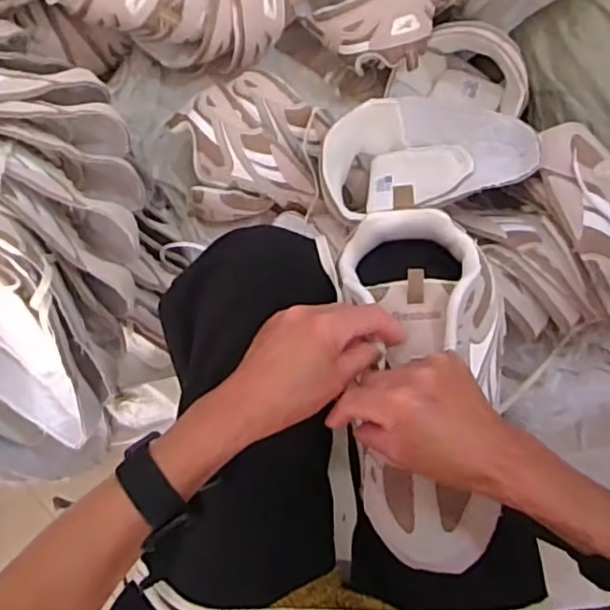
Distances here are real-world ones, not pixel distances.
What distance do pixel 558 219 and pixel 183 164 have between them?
0.48 meters

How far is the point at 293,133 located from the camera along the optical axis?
77.9 cm

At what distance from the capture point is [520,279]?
67.2cm

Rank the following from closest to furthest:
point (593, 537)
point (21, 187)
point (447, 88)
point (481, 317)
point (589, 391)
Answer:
point (593, 537) < point (481, 317) < point (21, 187) < point (589, 391) < point (447, 88)

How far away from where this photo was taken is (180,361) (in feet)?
1.64

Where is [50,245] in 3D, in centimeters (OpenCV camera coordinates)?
(-24.5, -5.7, 60.6)

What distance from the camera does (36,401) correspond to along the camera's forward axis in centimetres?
67.9

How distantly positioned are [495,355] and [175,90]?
0.64m

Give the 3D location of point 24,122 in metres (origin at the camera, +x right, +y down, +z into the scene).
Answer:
(-0.293, -0.191, 0.658)

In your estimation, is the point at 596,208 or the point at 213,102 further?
the point at 213,102

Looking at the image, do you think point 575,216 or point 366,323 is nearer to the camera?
point 366,323

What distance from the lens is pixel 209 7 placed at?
0.78 meters

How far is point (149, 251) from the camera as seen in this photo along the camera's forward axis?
0.79m

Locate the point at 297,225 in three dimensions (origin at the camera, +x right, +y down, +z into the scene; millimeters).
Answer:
(-9, -99, 780)

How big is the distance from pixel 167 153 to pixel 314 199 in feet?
0.76

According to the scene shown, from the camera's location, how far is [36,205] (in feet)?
2.03

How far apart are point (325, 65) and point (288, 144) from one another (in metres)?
0.20

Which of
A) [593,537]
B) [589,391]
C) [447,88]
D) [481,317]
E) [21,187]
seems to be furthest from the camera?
[447,88]

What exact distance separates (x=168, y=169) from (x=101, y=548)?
2.050ft

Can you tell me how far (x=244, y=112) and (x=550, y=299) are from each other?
1.345 ft

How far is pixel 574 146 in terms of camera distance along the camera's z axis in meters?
0.68

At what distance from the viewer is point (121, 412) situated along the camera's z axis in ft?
2.68

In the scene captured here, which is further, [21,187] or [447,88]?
[447,88]
